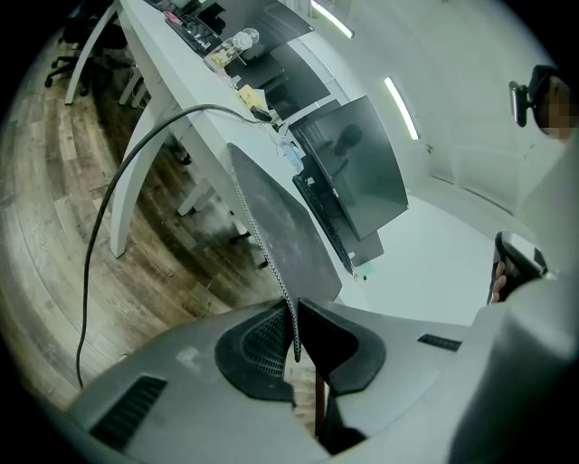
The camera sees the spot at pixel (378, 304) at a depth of 1.28m.
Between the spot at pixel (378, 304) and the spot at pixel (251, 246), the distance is 1.52m.
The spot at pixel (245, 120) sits 0.25m from the camera.
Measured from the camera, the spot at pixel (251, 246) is 1.27m away.
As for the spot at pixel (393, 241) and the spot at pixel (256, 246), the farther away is the spot at pixel (393, 241).
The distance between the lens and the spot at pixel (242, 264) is 1.06m.
